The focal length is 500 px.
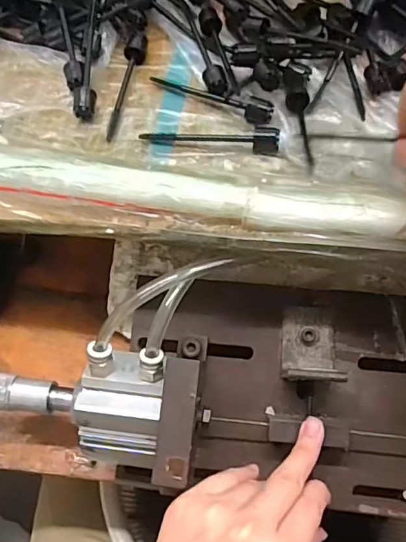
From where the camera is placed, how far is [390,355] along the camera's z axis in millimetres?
346

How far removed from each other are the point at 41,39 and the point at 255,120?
16.4cm

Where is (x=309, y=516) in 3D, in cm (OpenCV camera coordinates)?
(5.5, 12.8, 25.8)

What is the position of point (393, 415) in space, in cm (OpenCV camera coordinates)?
(13.0, 9.9, 34.1)

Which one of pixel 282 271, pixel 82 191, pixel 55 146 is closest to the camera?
pixel 82 191

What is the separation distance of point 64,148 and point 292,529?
25.5 cm

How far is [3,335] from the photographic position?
41.0 centimetres

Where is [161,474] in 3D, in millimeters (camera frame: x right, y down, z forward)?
(-23, 111, 272)

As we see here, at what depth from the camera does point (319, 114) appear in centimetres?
33.2

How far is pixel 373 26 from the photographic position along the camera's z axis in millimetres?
366

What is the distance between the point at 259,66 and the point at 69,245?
8.56 inches

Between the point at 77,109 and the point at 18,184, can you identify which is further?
the point at 77,109

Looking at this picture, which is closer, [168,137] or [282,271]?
[168,137]

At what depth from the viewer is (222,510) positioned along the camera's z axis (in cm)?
24.3

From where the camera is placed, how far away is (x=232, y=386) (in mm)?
348

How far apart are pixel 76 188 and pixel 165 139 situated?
0.071m

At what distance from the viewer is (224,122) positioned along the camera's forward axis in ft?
1.096

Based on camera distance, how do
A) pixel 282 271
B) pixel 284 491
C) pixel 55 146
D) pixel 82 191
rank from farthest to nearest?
pixel 282 271, pixel 55 146, pixel 82 191, pixel 284 491

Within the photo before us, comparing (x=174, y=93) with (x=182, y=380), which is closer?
(x=182, y=380)

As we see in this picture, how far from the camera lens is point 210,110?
1.104ft

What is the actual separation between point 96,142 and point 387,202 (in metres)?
0.183

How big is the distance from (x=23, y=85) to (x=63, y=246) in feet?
0.449

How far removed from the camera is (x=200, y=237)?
0.954 ft
